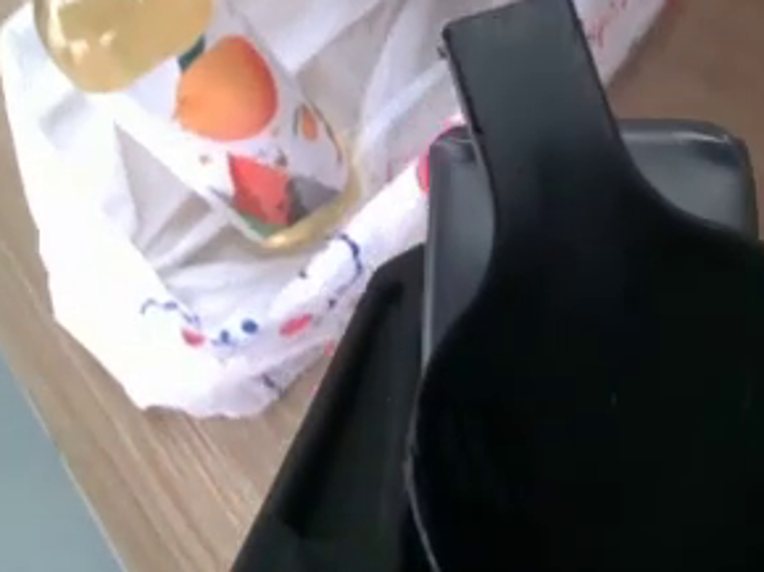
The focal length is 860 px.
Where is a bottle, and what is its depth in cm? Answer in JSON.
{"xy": [151, 43], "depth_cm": 29.8}
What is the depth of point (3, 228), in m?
0.474
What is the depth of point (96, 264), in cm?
36.5
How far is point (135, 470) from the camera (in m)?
0.378
